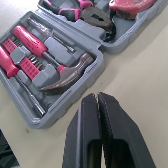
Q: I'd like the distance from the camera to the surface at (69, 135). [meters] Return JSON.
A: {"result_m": 0.063}
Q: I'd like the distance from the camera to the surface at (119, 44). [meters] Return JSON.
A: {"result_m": 0.156}
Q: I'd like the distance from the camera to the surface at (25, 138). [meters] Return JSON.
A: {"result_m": 0.174}
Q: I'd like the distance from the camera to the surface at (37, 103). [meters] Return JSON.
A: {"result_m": 0.173}
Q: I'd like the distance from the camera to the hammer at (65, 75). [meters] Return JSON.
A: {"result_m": 0.166}
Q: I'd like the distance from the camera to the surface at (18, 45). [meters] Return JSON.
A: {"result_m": 0.235}
